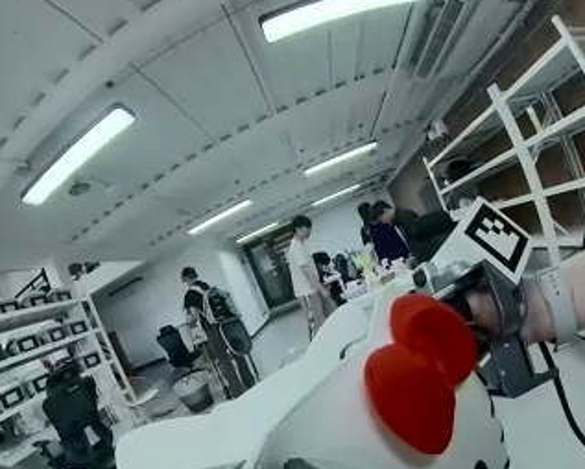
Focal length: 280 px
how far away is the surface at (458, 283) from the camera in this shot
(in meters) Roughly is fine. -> 0.2 m.
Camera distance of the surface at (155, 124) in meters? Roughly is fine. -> 2.6 m.
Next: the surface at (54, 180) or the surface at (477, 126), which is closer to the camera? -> The surface at (54, 180).
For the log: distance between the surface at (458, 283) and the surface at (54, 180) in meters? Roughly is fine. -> 2.7 m.
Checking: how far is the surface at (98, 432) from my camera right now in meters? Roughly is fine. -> 1.6 m.
